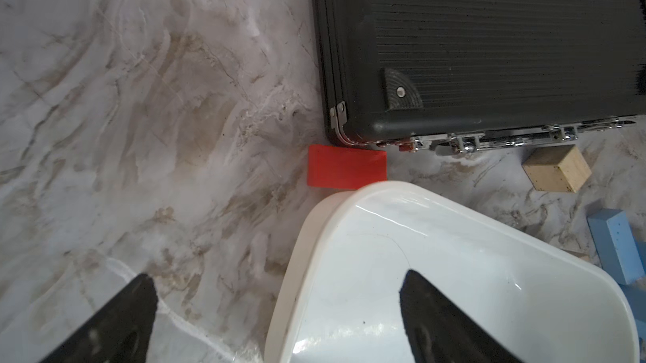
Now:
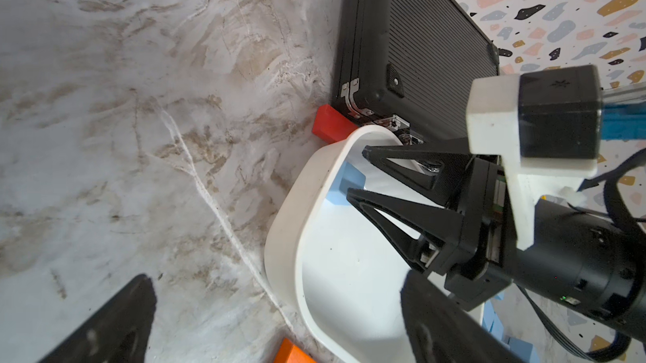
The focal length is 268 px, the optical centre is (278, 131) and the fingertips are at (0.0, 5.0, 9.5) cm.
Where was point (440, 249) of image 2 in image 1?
out of view
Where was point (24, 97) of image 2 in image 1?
out of view
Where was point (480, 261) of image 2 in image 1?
out of view
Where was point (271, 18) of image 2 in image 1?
[209, 64]
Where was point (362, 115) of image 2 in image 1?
[368, 144]
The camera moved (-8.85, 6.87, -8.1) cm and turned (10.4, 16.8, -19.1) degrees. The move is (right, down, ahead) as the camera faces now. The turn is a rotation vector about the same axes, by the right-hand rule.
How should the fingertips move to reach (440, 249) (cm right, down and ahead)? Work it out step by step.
In image 1: out of view, so can't triangulate
Depth by eye ≈ 16.9 cm
Right of the camera ≈ 10.2 cm
Down from the camera ≈ 7.0 cm
From the fingertips = (right, down, depth) − fingertips = (10.2, 7.0, 16.9) − (0.0, 5.0, 9.5) = (10.2, 2.0, 7.4) cm
If I closed now, would that point be between the fingertips? no
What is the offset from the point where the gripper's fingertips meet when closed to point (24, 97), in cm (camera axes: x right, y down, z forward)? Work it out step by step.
In image 1: out of view, so can't triangulate
Depth by eye ≈ 15.7 cm
Right of the camera = (x − centre x) × depth ÷ focal length = (24 − 278) × 15.7 ÷ 268 = -14.9 cm
Down from the camera = (y − centre y) × depth ÷ focal length = (97 − 131) × 15.7 ÷ 268 = -2.0 cm
From the fingertips = (right, down, depth) − fingertips = (-14.9, -2.0, 15.7) − (0.0, 5.0, 9.5) = (-14.9, -7.0, 6.2) cm
If I closed now, would that point be between the fingertips? no
